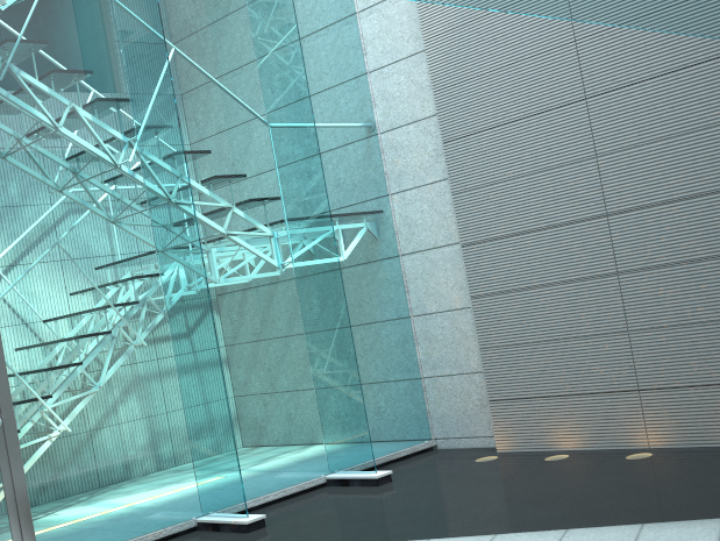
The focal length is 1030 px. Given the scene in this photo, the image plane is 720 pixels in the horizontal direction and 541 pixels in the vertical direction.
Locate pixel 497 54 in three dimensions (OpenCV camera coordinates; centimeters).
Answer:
(77, -121, 584)

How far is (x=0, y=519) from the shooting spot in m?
4.56

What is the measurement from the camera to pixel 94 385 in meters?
4.99

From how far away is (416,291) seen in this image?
666 centimetres

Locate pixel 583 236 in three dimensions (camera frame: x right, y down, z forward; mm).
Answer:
(1191, -179, 5574)

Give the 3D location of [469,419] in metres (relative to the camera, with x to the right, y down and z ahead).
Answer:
(0.68, 0.93, 6.47)

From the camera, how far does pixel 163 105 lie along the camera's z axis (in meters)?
5.20

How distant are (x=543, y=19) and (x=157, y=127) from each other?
7.03 feet

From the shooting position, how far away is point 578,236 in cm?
561

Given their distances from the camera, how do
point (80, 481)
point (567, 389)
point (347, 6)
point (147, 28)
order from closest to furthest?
1. point (80, 481)
2. point (147, 28)
3. point (567, 389)
4. point (347, 6)

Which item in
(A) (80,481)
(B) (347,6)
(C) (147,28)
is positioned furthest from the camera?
(B) (347,6)

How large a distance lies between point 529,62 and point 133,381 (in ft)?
8.96

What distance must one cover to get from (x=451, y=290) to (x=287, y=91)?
161 cm

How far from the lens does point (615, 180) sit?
5.41 meters

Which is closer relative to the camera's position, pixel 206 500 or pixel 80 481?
pixel 80 481

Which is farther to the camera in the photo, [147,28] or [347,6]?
[347,6]

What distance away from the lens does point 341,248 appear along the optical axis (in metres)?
6.35

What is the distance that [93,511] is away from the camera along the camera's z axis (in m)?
4.89

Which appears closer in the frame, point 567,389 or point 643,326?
point 643,326

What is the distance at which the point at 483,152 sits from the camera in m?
5.97

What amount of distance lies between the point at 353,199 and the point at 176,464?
2.10 metres

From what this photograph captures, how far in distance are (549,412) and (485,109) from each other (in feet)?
5.75

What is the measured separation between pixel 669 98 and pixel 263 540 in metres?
2.91
